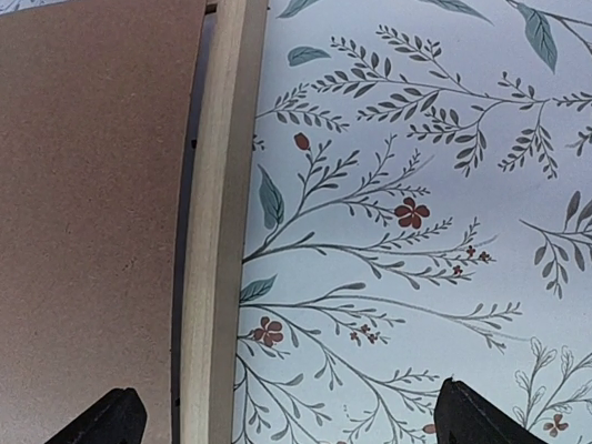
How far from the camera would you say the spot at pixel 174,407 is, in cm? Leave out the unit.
16.9

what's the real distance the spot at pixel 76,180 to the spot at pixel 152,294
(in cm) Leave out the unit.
7.2

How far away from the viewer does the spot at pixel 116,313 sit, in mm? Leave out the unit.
170

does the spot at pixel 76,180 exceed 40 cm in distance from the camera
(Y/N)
N

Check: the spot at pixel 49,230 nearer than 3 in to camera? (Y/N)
N

